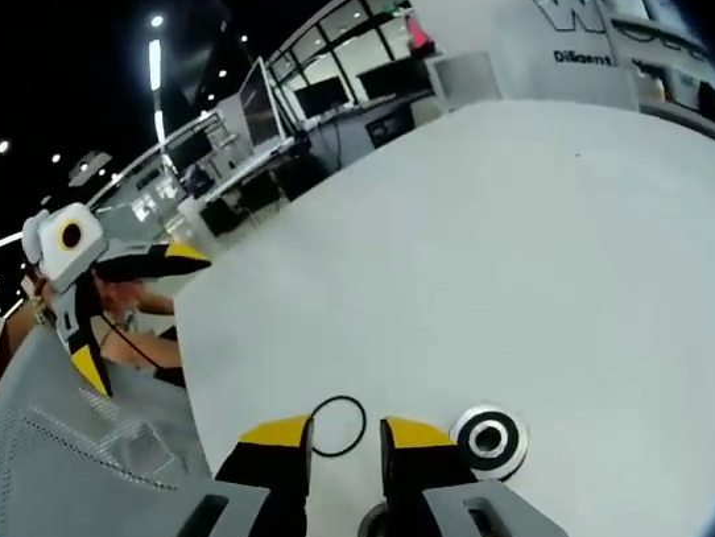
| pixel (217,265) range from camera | 46.9 cm. |
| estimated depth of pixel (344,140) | 203.6 cm. |
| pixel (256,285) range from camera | 34.7 cm. |
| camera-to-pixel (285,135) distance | 59.4 cm. |
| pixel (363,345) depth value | 20.7 cm. |
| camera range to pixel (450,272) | 23.2 cm. |
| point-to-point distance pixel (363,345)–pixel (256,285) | 19.9 cm. |
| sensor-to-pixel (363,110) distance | 184.9 cm. |
